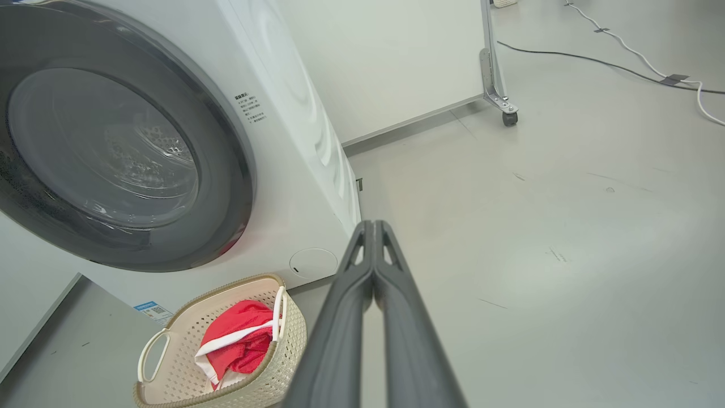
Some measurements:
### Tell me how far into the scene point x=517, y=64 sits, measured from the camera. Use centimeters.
125.5 cm

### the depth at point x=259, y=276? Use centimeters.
57.6 cm

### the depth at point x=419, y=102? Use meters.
1.019 m

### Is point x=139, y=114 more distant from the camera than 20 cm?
Yes

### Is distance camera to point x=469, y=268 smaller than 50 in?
Yes

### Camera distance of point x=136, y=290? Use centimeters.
63.5 cm

